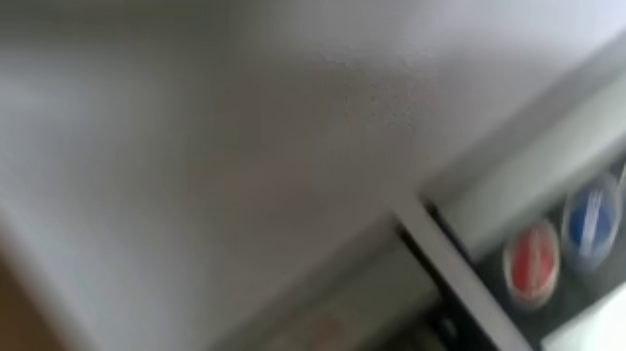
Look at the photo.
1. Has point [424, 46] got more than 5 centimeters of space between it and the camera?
Yes
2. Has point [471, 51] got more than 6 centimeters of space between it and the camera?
Yes
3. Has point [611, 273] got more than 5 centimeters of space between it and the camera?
Yes
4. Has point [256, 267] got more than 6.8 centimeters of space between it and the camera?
Yes
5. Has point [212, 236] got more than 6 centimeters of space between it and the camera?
Yes
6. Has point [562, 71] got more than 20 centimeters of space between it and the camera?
No
